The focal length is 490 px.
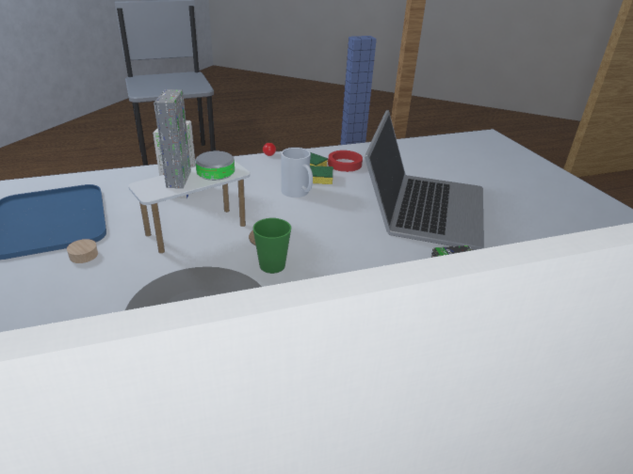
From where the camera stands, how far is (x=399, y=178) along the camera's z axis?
130.6 cm

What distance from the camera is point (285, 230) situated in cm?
99.6

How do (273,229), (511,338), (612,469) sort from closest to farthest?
1. (511,338)
2. (612,469)
3. (273,229)

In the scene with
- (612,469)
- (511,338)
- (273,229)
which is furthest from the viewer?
(273,229)

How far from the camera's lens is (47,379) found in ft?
0.732

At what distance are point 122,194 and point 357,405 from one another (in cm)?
109.7

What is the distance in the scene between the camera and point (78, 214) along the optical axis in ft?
3.769

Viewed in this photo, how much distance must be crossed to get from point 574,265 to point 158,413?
258 mm

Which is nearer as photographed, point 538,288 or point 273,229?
point 538,288

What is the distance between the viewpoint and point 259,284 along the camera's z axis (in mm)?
940

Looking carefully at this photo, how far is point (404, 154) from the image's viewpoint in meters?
1.532

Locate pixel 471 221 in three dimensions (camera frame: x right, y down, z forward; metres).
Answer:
(0.366, -0.037, 1.184)

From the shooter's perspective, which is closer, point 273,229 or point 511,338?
point 511,338

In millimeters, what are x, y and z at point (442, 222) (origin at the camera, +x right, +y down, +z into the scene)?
(295, -35, 1173)

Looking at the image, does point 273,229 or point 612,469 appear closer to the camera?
point 612,469

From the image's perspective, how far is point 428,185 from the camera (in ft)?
4.375

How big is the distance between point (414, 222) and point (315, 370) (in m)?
0.922

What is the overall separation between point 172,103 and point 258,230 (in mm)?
295

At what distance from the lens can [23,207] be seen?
3.828 ft

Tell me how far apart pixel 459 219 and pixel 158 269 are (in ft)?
2.301

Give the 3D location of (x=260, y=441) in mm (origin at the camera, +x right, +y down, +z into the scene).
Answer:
(-35, 127, 301)

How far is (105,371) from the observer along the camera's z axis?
0.232 metres

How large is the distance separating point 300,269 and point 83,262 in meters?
0.452
